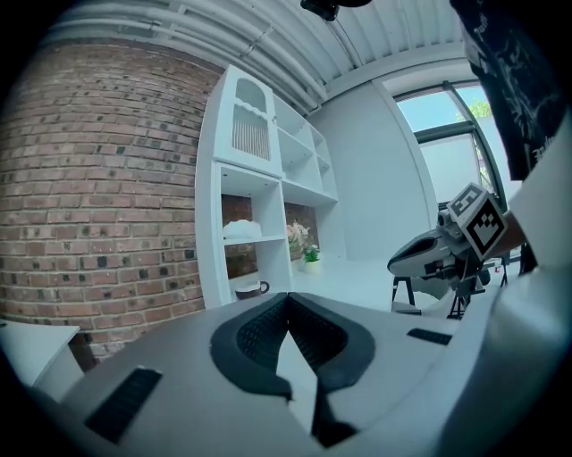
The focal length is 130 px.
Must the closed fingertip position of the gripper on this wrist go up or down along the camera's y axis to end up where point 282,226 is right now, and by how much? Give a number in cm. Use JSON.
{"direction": "up", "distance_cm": 6.0}

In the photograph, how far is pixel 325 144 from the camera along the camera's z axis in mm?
1123

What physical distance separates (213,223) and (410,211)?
1350mm

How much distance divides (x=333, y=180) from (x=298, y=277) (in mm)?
845

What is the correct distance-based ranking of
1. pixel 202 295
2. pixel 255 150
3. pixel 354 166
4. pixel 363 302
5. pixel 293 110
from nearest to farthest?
pixel 363 302 → pixel 255 150 → pixel 202 295 → pixel 293 110 → pixel 354 166

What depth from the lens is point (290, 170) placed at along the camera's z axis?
1017 millimetres

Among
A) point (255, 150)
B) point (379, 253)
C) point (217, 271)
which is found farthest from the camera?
point (379, 253)

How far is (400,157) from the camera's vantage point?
35.35 inches

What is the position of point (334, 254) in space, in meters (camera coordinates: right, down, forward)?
(0.420, 0.234, 1.121)

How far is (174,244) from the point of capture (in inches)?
18.99

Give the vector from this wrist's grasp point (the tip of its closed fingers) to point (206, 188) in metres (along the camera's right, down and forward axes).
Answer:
(-0.257, -0.177, 0.269)

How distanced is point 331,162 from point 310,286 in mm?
1176

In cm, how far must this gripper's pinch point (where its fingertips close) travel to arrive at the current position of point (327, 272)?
77.3

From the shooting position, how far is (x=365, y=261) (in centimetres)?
92.1

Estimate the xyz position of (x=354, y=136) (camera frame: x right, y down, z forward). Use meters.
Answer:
(0.686, -0.929, 1.121)

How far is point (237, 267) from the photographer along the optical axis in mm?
689

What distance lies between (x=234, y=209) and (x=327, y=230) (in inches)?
31.49

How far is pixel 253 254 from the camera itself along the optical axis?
780 millimetres

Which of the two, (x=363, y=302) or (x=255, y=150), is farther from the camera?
(x=255, y=150)

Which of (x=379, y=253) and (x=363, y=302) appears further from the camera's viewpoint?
(x=379, y=253)

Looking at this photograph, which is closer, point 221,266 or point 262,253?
point 221,266

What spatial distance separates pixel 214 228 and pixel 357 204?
113.8 centimetres

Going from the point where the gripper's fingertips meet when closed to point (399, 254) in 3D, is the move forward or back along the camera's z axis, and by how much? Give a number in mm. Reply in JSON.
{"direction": "forward", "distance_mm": 79}

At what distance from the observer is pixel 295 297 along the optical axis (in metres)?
0.098

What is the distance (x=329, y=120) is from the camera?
1.273 meters

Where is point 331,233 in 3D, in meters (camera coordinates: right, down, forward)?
(0.392, 0.048, 1.144)

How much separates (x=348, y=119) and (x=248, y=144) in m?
1.368
